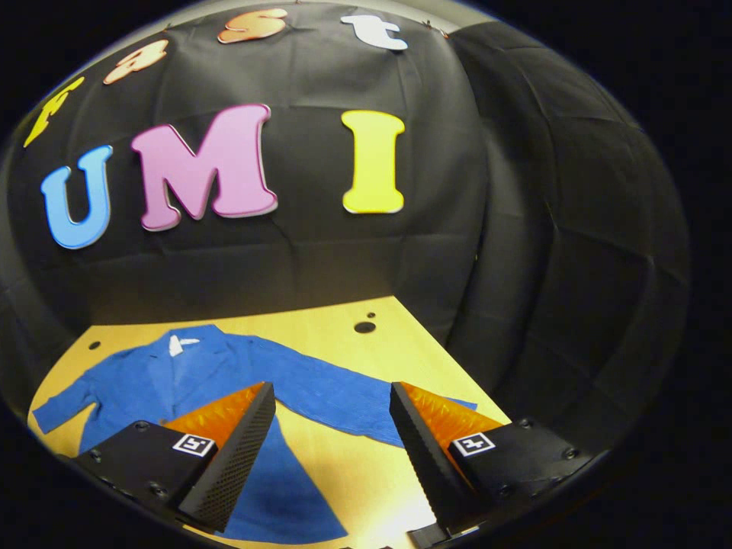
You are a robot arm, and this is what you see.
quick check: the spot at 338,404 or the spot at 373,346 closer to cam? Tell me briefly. The spot at 338,404 sits closer.
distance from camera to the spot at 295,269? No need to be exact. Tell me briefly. Maybe 0.63 m.
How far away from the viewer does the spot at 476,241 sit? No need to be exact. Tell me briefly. About 0.78 m from the camera.
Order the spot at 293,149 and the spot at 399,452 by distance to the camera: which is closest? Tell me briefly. The closer one is the spot at 399,452.
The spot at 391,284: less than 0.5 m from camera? No
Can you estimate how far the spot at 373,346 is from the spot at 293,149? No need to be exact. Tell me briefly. 0.55 m
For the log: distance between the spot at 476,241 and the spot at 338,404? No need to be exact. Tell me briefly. roughly 0.71 m
